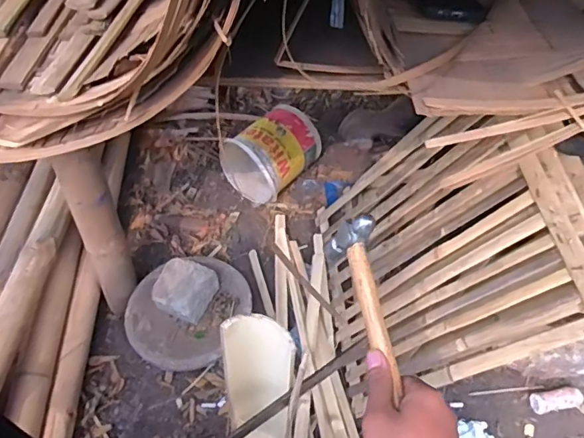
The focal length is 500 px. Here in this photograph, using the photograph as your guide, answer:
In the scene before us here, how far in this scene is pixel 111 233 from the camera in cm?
89.9

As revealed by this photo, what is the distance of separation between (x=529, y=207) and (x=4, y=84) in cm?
69.7

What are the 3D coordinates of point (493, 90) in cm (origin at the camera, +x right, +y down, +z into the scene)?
(20.3, -12.9, 50.0)

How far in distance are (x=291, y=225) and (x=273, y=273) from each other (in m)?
0.131

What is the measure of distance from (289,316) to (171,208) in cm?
41.6

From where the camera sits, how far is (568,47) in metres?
0.531

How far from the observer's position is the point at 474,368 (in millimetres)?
734

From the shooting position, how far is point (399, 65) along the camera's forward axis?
492 mm

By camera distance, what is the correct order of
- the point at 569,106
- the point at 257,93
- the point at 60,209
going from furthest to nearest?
the point at 257,93 → the point at 60,209 → the point at 569,106

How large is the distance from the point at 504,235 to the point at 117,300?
0.745 metres

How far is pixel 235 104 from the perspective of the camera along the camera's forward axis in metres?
1.476

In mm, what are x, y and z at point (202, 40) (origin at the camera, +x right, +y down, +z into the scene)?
(-74, -149, 414)

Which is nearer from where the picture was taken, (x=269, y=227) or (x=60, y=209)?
(x=60, y=209)

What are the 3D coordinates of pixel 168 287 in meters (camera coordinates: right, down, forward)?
(-0.242, 0.133, 0.972)

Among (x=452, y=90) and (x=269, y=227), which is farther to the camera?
(x=269, y=227)

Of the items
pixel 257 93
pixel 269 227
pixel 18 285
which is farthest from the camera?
pixel 257 93

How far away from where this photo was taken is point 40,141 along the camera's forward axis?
1.517 ft

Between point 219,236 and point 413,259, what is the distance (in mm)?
474

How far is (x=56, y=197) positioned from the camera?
99.0cm

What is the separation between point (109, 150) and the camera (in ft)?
3.855

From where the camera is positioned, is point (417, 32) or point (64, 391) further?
point (64, 391)

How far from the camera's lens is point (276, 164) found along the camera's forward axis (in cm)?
113.7

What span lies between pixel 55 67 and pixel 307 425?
0.731 metres
